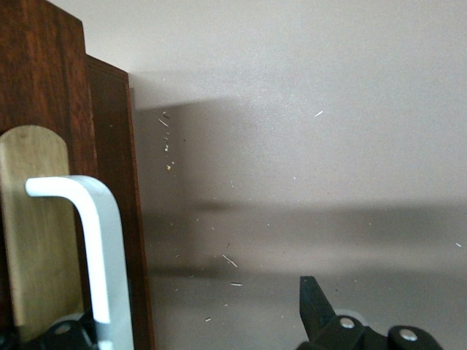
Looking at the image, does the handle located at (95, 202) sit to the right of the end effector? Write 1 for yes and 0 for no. 0
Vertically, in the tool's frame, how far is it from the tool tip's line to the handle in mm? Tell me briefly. 58 mm up in the tool frame.
